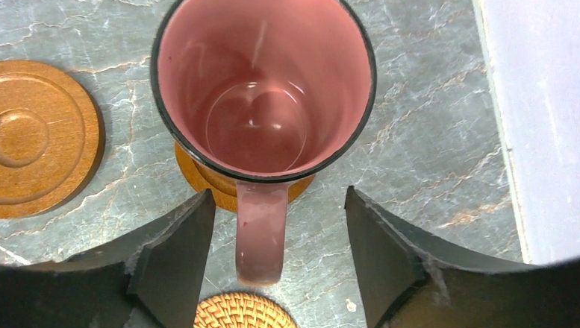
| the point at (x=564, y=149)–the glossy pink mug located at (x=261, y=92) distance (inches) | 10.2 |
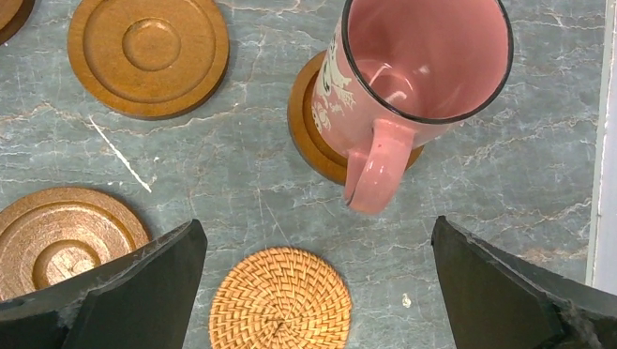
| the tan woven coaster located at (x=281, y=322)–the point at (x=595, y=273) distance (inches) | 11.7 |
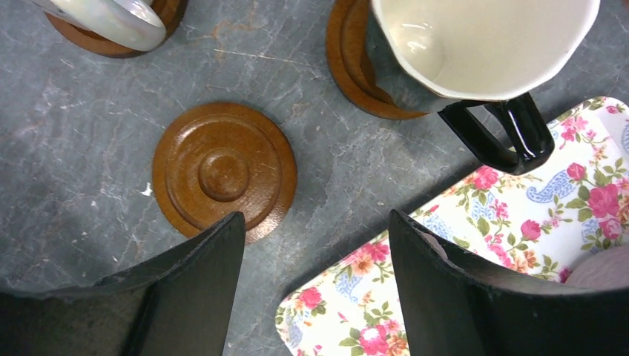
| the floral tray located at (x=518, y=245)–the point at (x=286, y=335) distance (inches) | 7.4 |
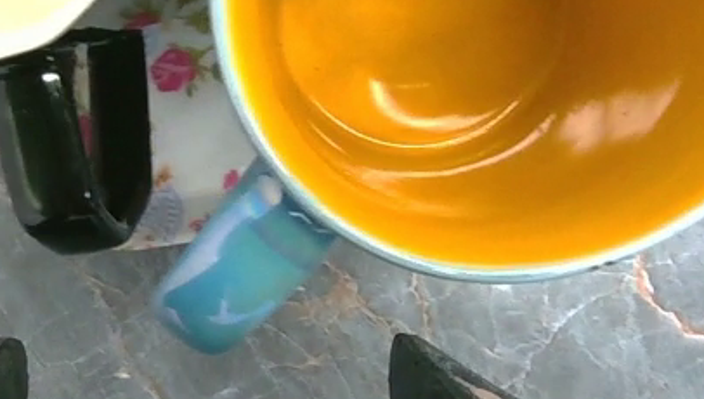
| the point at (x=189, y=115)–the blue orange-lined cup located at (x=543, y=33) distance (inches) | 3.9 |
